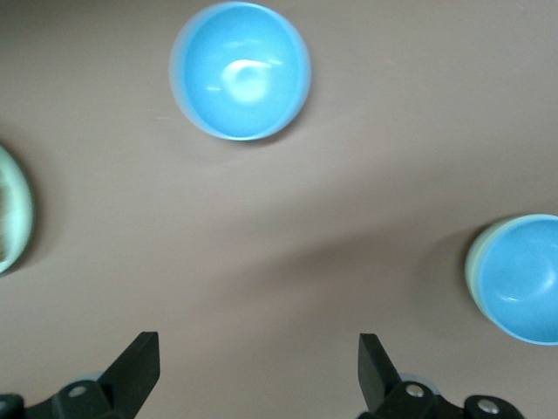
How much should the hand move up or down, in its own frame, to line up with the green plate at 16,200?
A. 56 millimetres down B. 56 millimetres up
B

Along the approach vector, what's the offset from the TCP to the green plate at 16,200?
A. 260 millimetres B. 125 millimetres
A

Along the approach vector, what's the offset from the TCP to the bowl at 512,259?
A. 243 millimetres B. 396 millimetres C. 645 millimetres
A

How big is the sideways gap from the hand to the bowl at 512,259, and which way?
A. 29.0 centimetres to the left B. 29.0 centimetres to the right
B

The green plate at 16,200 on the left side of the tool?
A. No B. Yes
B

